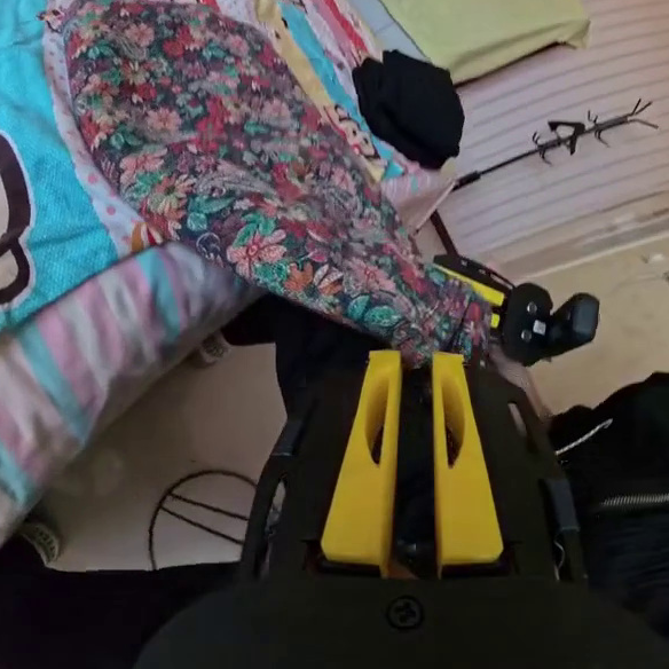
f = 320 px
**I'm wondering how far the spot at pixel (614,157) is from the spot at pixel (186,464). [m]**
3.22

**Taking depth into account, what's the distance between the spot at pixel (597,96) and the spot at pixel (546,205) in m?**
1.05

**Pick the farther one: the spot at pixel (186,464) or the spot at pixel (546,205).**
spot at pixel (546,205)

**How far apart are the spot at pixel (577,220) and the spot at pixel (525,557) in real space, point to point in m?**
3.11

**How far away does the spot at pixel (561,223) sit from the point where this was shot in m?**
2.28

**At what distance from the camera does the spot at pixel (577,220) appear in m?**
2.16

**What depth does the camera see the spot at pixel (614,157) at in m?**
1.67

